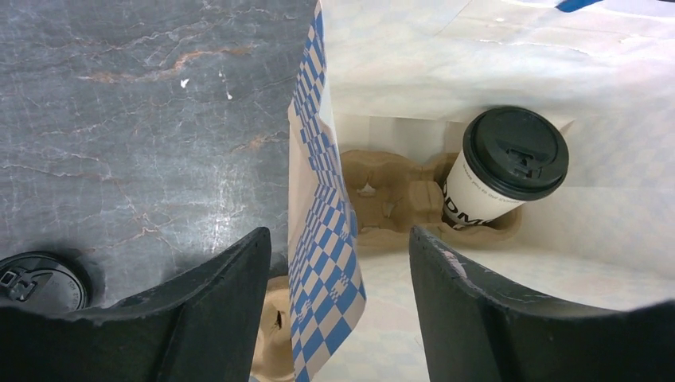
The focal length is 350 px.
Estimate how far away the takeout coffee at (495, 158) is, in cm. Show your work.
Real size: about 8.6 cm
Edge pixels: (477, 116), (517, 206)
Apparent size = sqrt((517 - 477)^2 + (206 - 116)^2) = 98 px
Distance = focal length * real size / apparent size = 350 * 8.6 / 98 = 30.7 cm
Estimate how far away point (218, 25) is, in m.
0.36
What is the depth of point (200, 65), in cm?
36.4
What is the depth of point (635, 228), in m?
0.29
